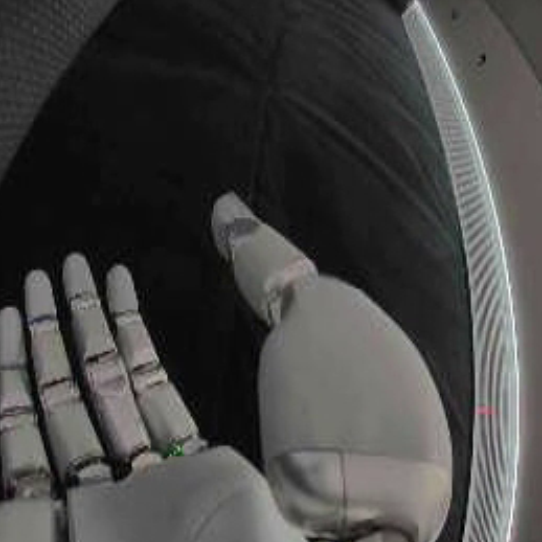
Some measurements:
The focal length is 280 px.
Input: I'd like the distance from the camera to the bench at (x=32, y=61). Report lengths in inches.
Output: 6.6 inches
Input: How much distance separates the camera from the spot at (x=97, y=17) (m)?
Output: 0.260 metres
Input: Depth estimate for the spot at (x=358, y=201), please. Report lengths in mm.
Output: 1021 millimetres
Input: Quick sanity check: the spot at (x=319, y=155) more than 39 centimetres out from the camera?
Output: yes
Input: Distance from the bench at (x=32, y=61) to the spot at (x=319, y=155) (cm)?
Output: 90.0 centimetres
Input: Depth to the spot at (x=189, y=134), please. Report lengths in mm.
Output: 731 millimetres
